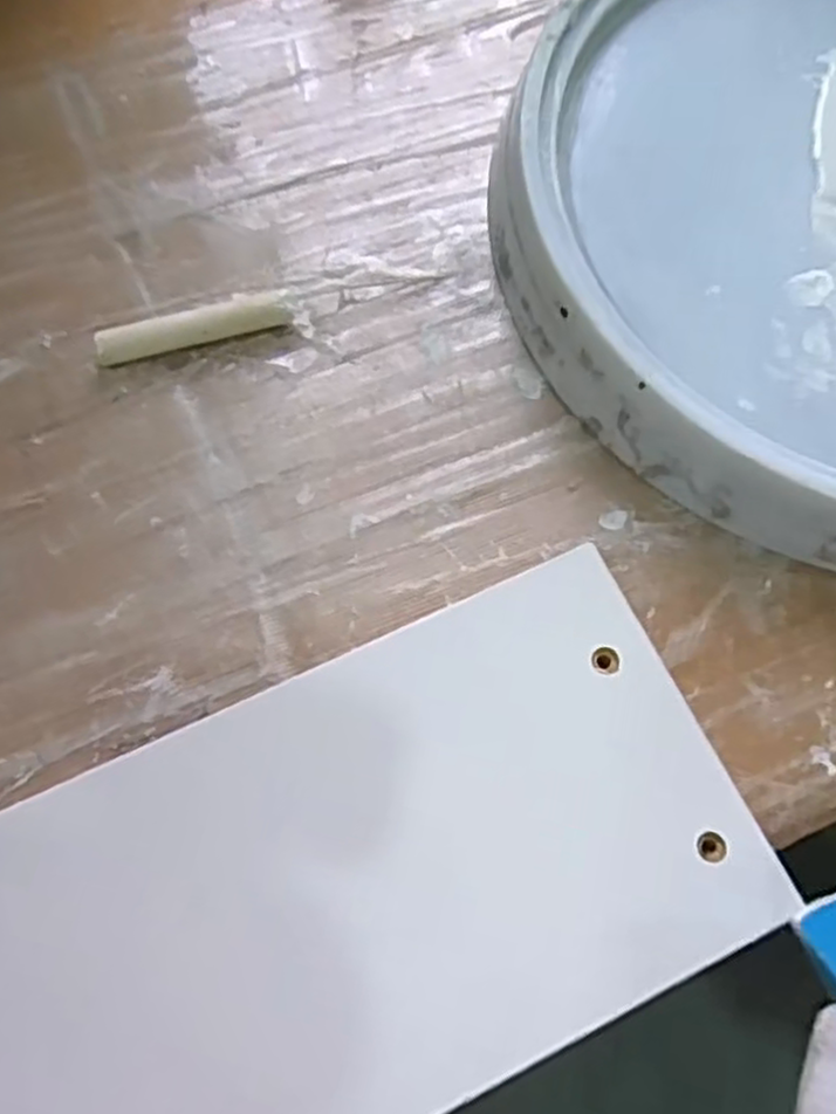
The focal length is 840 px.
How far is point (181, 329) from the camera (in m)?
0.314
